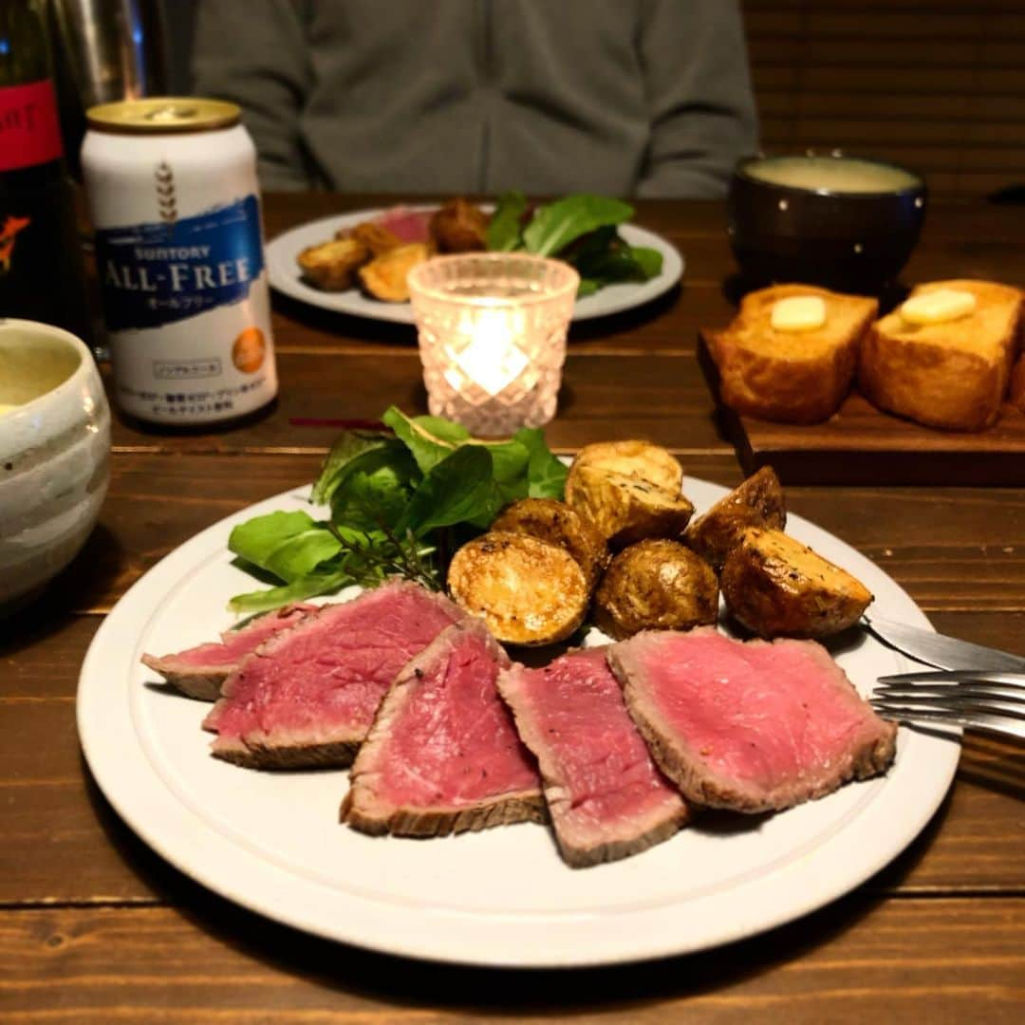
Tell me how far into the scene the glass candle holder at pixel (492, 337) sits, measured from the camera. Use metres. About 0.682 metres from the camera.
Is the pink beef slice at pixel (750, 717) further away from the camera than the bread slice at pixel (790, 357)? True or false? False.
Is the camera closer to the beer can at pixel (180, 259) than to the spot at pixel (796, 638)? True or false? False.
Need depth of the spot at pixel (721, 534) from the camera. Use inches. About 22.3 inches.
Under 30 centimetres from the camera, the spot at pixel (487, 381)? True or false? False.
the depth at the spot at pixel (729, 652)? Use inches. Roughly 20.5 inches.
